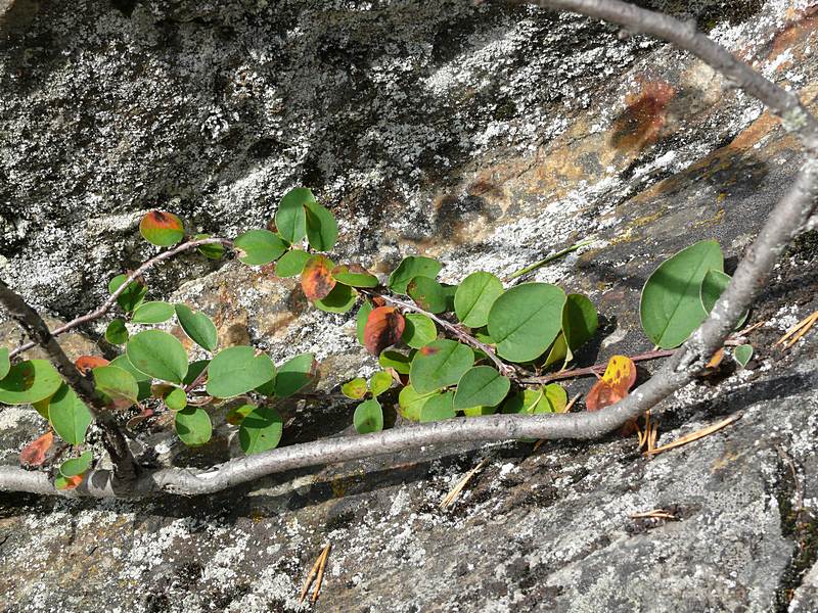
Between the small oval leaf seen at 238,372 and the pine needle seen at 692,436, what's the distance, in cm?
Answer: Approx. 17.5 centimeters.
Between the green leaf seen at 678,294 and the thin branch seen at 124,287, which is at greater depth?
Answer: The thin branch.
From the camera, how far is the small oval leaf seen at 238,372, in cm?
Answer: Approx. 44.6 centimeters.
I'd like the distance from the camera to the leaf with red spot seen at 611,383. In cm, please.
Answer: Approx. 41.5 centimeters.
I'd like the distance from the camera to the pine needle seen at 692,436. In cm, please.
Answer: Approx. 39.0 centimeters.
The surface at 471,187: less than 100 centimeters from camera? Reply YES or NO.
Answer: YES.
